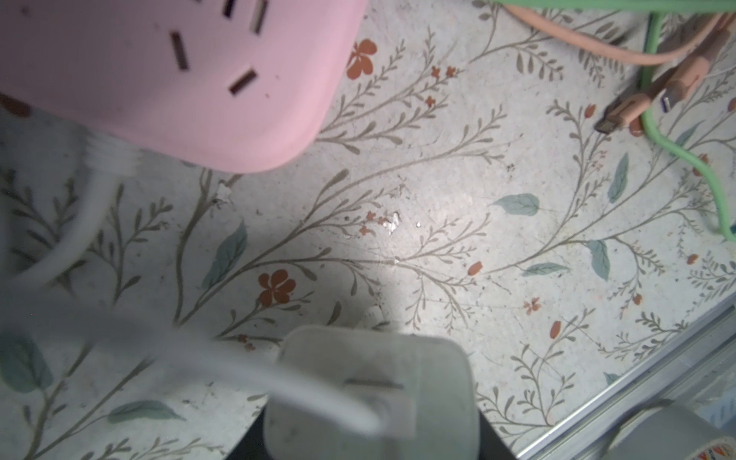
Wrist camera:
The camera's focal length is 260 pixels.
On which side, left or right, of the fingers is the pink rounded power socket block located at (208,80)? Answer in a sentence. In the photo, the pink rounded power socket block located at (208,80) is found to the left of the gripper.
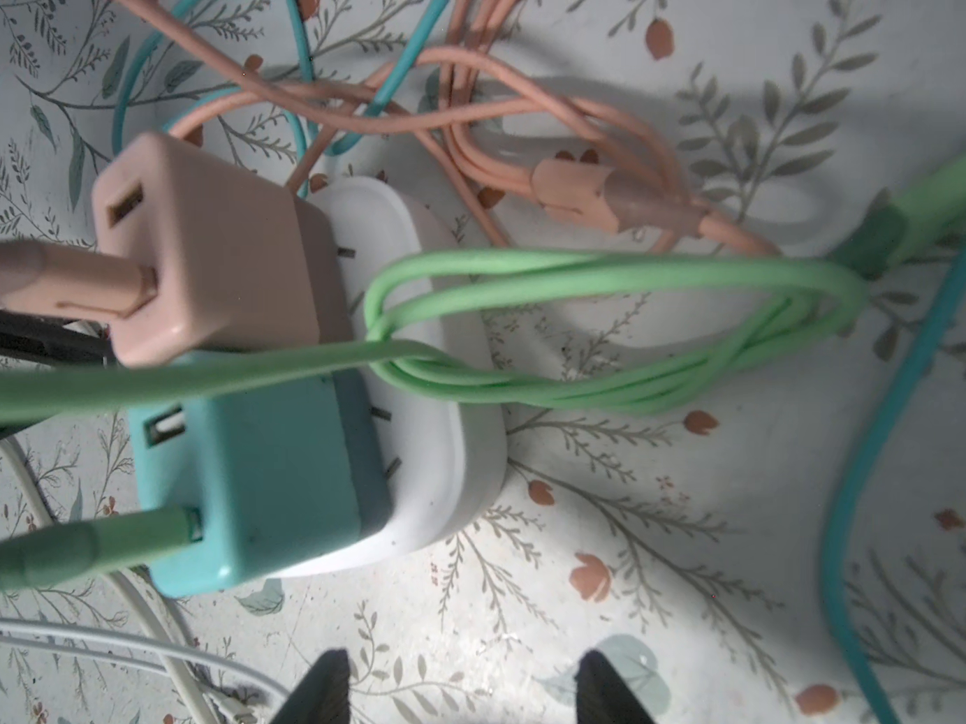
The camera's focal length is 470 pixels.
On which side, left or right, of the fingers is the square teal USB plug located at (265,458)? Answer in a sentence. In the photo, the square teal USB plug located at (265,458) is found to the left of the gripper.
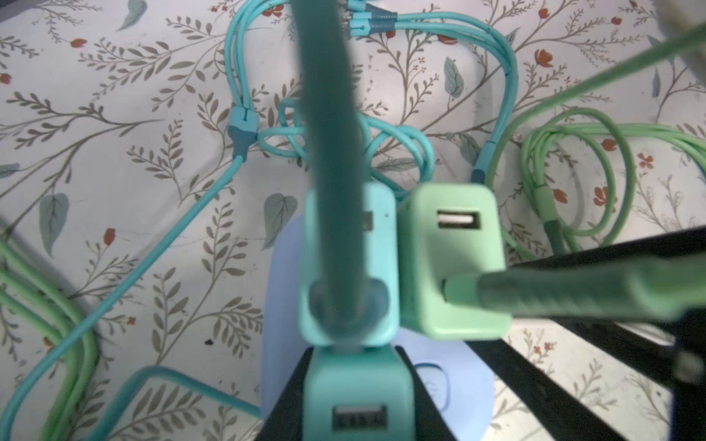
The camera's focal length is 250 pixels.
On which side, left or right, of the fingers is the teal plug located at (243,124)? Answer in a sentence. In the photo, the teal plug located at (243,124) is found to the left of the gripper.
